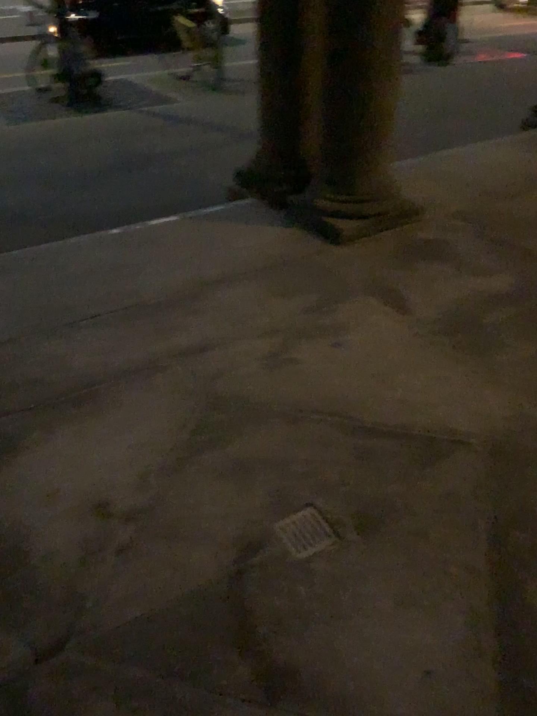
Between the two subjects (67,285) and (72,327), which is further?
(67,285)

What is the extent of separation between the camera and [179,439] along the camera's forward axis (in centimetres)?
204

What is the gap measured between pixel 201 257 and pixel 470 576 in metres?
2.16

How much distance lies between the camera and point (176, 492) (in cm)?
184

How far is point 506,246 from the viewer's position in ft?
10.5

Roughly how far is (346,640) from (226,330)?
145 cm

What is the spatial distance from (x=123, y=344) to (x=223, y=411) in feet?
2.09

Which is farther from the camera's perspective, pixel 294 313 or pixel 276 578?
pixel 294 313

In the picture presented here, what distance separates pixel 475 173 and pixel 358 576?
3.44 m

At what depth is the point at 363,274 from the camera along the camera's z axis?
2.98m

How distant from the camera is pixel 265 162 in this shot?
3857 mm

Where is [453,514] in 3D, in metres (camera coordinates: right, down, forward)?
(0.55, 0.48, 1.74)

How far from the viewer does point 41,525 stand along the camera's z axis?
1.74 metres

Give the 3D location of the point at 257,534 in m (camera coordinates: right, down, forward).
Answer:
(-0.03, 0.53, 1.71)

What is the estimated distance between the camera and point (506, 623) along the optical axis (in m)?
1.47

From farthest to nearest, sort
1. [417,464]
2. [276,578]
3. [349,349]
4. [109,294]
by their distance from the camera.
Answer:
[109,294] → [349,349] → [417,464] → [276,578]

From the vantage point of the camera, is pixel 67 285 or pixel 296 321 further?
pixel 67 285

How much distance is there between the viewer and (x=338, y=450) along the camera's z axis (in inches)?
77.8

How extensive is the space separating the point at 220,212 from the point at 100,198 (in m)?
1.20

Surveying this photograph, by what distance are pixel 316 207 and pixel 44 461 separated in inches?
82.1

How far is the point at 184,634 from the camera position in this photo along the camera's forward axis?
146 cm

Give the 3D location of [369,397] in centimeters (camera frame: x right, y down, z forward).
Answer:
(38, 17, 219)

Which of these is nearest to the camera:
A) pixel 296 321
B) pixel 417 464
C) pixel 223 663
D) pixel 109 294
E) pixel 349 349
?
pixel 223 663
